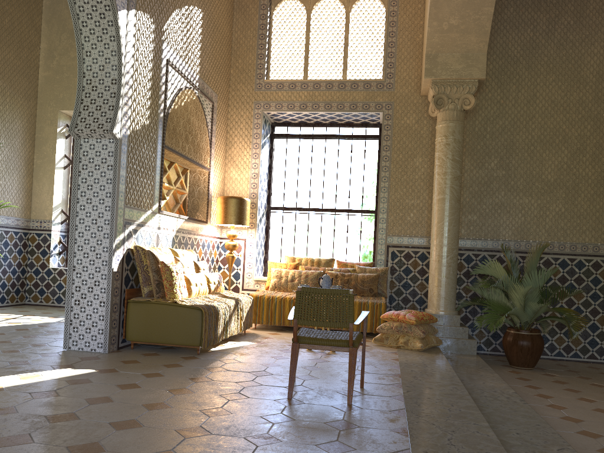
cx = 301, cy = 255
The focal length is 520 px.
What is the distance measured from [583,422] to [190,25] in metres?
9.29

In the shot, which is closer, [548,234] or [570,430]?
[570,430]

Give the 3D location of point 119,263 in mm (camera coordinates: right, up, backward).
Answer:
(-2717, -114, -7772)

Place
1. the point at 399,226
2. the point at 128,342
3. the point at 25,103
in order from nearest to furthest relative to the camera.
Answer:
the point at 128,342 → the point at 399,226 → the point at 25,103

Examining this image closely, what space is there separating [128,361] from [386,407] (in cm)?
363

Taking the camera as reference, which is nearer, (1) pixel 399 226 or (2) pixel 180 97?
(2) pixel 180 97

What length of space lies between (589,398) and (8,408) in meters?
7.74

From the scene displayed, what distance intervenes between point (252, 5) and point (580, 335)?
10.6 m

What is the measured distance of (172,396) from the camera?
17.9 feet

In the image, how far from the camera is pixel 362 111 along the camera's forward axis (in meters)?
12.0

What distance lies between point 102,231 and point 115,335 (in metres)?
1.56

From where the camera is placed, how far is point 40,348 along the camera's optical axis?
7678 millimetres

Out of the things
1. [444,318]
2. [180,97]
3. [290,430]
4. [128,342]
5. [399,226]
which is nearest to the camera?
[290,430]

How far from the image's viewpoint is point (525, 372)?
9713 millimetres

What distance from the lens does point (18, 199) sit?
506 inches

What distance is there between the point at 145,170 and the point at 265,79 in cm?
508

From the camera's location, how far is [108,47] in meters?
7.51

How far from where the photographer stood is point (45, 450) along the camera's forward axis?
3.82m

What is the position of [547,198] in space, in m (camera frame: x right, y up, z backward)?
(5.32, 1.24, -11.33)

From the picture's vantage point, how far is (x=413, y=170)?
11795mm

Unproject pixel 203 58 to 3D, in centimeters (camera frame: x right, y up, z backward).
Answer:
(-202, 405, -1074)

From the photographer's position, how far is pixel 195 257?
33.3 ft

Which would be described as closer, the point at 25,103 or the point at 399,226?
the point at 399,226
